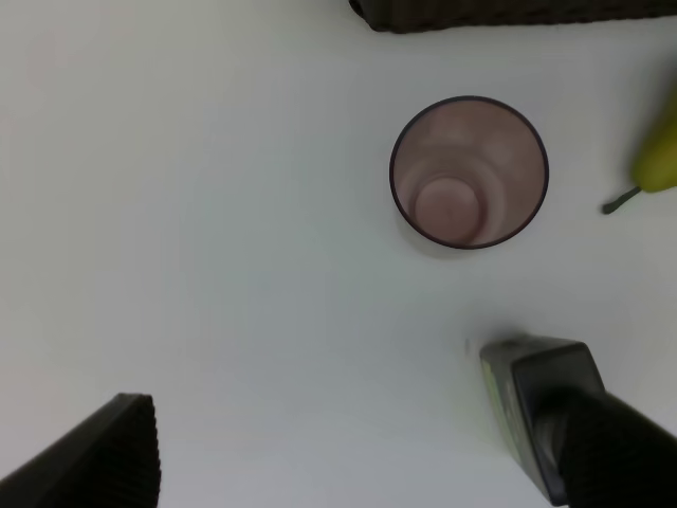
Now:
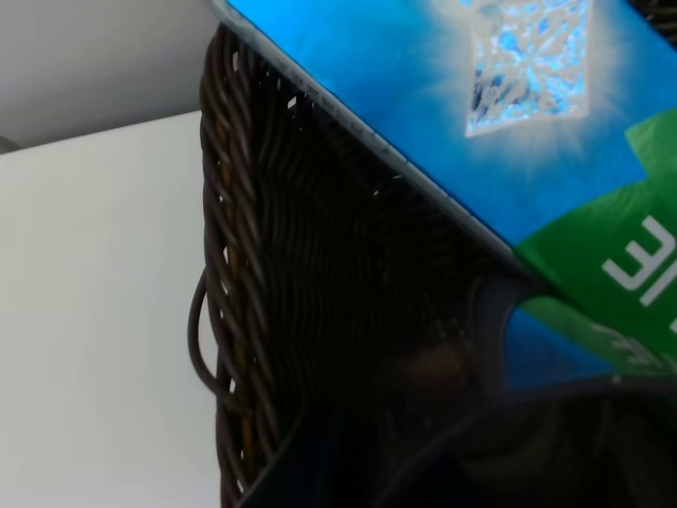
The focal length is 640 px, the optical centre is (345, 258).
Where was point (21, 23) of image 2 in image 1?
out of view
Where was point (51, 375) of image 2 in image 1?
out of view
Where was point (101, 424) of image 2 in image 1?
out of view
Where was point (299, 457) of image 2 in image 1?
on the gripper
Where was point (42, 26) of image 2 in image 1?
out of view
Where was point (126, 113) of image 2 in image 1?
out of view
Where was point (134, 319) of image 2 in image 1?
out of view
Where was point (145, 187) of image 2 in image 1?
out of view
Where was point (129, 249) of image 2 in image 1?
out of view
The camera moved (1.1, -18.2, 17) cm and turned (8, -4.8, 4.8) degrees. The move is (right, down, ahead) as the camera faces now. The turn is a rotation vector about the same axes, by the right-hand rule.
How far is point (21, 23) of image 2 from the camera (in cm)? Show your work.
Match in image 1: out of view, so can't triangulate
Depth by eye ≈ 26.2 cm
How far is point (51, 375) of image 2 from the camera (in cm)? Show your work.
Match in image 1: out of view, so can't triangulate
Depth by eye ≈ 26.1 cm
